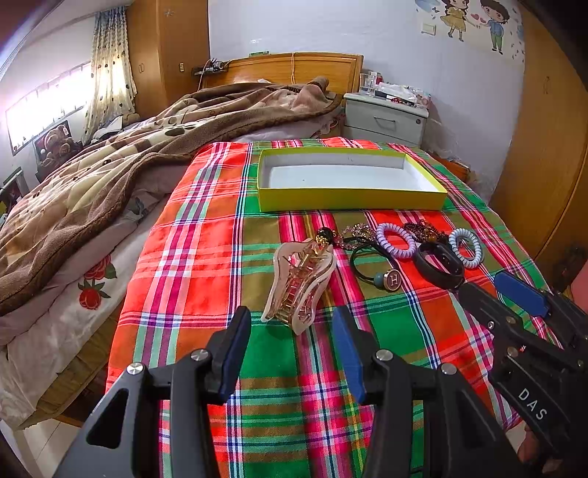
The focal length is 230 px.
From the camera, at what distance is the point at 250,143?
1.539 feet

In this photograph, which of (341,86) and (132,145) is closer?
(132,145)

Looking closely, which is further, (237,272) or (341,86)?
(341,86)

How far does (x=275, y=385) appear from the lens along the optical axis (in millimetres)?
139

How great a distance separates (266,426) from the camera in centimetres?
11.7

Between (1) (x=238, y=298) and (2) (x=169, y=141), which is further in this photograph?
(2) (x=169, y=141)

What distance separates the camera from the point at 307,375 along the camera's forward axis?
0.145 m

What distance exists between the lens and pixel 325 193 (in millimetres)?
266

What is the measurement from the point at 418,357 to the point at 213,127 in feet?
2.329

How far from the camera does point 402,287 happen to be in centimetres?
19.8

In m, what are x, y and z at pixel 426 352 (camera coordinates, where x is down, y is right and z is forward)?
(0.083, 0.112, 0.150)

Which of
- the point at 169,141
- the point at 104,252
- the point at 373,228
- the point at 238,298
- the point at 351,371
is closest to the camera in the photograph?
the point at 351,371

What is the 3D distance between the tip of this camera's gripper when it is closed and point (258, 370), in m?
0.057

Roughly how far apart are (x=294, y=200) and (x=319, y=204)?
0.033m

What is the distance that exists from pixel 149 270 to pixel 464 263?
36.1cm

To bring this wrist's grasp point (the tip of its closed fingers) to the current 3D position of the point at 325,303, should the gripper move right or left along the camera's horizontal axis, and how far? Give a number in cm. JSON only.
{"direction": "right", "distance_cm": 3.0}

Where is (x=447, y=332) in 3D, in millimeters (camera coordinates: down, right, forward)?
(72, 142, 160)

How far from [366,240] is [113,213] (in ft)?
1.611

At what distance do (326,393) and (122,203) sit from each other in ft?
1.680

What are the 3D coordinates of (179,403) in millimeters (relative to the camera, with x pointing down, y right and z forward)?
(45, -33, 51)

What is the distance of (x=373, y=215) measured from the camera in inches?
10.79

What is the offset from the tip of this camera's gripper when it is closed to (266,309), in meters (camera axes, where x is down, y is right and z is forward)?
(0.006, -0.018, 0.030)

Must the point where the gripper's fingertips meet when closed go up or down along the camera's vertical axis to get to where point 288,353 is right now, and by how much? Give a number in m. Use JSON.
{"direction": "down", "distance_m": 0.040}

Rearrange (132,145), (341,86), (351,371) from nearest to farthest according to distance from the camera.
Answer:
(351,371)
(132,145)
(341,86)

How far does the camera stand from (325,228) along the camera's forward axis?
9.54 inches

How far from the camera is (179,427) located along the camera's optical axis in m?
0.042

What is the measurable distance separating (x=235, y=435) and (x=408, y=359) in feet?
0.459
